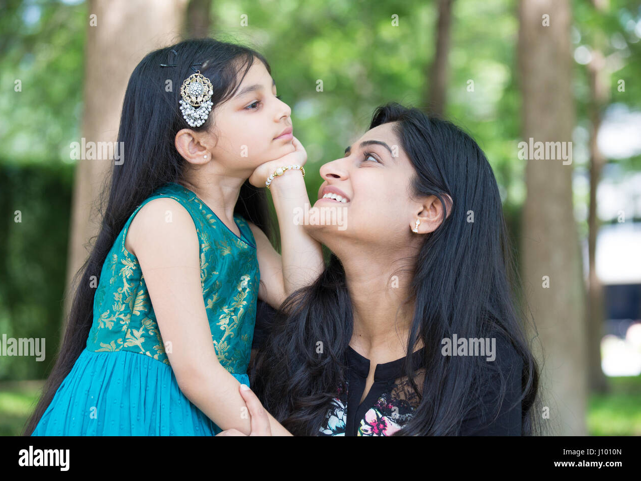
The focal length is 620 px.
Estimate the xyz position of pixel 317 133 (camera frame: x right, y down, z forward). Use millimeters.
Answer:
(-55, -2353, 13688)

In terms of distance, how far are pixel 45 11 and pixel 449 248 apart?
673 centimetres

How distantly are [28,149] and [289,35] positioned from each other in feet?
16.5

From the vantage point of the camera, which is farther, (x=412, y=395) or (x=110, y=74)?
(x=110, y=74)

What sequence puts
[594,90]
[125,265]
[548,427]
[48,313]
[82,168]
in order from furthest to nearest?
[594,90] > [48,313] > [82,168] > [548,427] > [125,265]

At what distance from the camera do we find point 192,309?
224cm

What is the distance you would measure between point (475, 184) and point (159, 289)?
1.40 metres

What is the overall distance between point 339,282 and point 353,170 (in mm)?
561

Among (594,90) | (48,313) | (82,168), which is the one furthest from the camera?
(594,90)

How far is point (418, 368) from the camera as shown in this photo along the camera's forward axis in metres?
2.57

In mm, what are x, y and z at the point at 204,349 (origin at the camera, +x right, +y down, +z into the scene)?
(-410, 388, 2213)

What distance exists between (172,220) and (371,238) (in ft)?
2.72

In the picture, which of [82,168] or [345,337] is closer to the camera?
[345,337]

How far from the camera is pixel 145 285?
2.39m

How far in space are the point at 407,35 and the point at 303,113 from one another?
4147mm

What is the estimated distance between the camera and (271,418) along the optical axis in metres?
2.33

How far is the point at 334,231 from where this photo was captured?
258cm

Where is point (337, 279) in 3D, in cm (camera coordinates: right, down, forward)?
(8, 18, 296)

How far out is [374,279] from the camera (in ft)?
9.15

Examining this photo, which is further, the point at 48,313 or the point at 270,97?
the point at 48,313

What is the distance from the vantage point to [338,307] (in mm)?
2875

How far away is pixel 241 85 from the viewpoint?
2519 mm

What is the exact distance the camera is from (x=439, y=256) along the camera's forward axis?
2.67m
